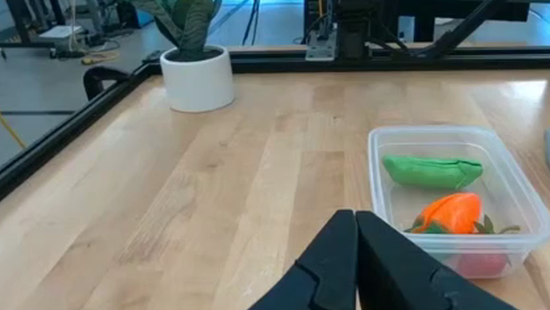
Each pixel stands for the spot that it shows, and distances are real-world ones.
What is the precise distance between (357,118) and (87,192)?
1.074 feet

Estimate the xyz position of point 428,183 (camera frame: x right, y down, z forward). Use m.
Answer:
(0.146, 0.027, 0.390)

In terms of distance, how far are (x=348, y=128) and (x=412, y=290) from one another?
0.477 meters

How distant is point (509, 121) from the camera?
50.9cm

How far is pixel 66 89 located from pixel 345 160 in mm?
3093

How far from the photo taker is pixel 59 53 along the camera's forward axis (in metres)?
3.807

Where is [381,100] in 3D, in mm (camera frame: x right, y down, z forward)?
(154, -78, 599)

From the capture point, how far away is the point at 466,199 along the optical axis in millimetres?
330

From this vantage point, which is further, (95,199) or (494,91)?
(494,91)

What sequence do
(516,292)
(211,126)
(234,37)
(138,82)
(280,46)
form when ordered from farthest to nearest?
(234,37) > (280,46) > (138,82) > (211,126) > (516,292)

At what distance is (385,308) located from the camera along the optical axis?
0.074 meters

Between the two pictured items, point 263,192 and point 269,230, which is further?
point 263,192

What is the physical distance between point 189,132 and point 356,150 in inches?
8.56

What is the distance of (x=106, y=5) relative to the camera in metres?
4.085

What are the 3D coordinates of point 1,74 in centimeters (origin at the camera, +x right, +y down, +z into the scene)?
(-211.9, -63.1, 354.6)

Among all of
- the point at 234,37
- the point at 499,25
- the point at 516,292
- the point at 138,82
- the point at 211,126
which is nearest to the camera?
the point at 516,292

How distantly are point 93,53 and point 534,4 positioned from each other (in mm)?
3495

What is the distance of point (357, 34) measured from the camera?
70.2 cm

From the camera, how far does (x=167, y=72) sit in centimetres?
60.5

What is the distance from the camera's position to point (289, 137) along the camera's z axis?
52.5cm

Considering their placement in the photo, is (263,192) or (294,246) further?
(263,192)

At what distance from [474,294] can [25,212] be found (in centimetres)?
46.1

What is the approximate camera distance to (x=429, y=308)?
59 mm
